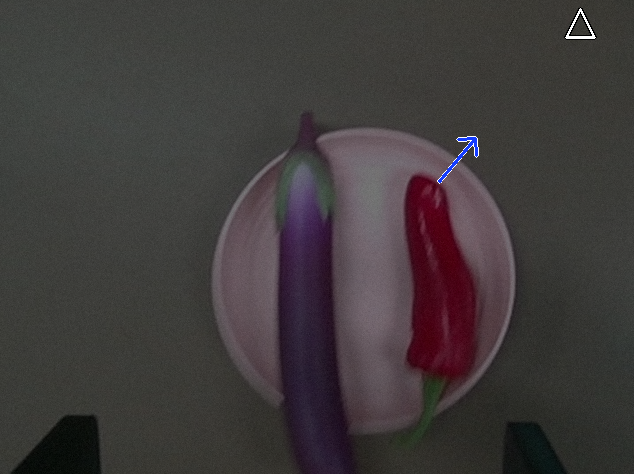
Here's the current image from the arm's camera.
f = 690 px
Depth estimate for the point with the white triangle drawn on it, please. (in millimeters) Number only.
468
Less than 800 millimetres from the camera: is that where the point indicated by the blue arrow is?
yes
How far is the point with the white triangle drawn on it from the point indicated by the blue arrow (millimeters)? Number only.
111
